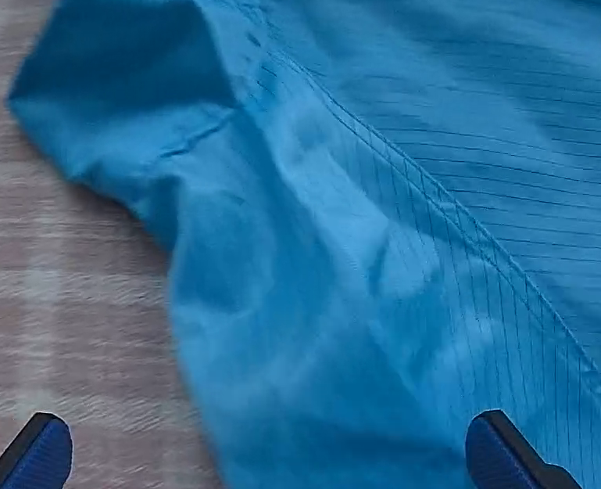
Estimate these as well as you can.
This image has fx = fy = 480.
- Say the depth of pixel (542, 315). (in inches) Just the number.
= 6.3
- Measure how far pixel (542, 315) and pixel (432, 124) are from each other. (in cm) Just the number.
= 8.2
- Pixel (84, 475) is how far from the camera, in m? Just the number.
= 0.130
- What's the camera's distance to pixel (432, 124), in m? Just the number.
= 0.177
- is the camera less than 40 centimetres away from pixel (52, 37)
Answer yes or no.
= Yes.
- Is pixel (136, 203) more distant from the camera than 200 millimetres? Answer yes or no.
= No.
